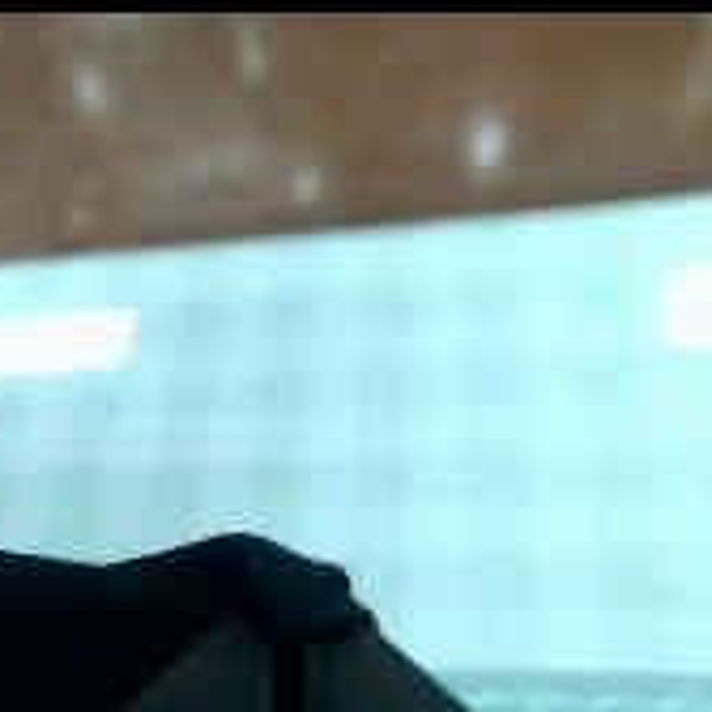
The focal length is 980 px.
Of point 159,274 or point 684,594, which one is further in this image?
point 159,274

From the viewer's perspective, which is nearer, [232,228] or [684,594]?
[684,594]

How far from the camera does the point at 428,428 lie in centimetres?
69.4

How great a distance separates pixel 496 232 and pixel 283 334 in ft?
0.601

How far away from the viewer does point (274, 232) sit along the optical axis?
822mm

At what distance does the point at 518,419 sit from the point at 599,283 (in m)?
0.125

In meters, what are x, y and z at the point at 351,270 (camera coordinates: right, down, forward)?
(-0.004, -0.068, 0.786)

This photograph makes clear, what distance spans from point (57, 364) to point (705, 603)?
1.692 feet

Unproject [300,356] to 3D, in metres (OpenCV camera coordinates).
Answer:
(-0.043, 0.000, 0.750)

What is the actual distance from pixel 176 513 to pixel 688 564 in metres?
0.343

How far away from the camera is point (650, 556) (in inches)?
24.08

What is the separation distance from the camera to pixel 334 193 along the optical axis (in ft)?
2.660

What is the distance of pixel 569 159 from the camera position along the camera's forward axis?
77.6cm

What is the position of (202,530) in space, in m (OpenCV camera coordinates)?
(-0.109, 0.124, 0.682)

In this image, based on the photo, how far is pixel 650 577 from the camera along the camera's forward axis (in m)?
0.604

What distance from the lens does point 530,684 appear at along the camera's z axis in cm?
57.9

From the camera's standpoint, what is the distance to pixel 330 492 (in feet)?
2.235

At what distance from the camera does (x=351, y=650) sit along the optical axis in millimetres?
156

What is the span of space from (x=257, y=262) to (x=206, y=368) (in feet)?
0.348

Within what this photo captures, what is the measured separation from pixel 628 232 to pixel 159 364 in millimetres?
371
